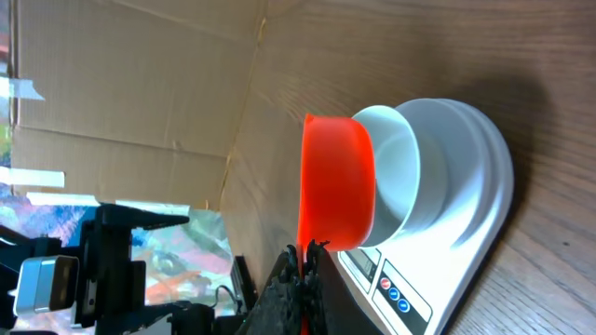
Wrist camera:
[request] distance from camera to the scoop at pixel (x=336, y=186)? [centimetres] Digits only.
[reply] 11
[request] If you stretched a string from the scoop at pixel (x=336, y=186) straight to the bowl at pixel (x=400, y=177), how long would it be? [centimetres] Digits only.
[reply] 18
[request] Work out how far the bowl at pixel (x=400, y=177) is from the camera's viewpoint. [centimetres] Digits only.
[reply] 27
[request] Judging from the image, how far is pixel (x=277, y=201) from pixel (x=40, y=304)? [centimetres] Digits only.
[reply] 43
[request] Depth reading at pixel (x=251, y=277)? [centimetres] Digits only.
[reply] 70
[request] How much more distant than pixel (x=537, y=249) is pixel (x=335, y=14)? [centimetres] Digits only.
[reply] 31
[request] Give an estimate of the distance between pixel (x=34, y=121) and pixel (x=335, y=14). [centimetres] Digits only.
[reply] 85
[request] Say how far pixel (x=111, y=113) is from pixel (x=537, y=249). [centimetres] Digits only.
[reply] 99
